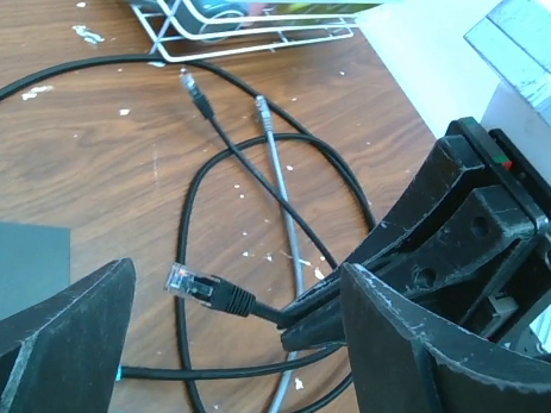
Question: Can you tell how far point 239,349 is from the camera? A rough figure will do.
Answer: approx. 36cm

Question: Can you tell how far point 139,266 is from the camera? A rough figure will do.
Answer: approx. 34cm

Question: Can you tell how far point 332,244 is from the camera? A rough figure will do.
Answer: approx. 48cm

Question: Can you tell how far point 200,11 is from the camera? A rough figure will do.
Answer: approx. 39cm

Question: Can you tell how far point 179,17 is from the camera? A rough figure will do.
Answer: approx. 40cm

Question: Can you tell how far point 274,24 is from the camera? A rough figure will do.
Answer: approx. 51cm

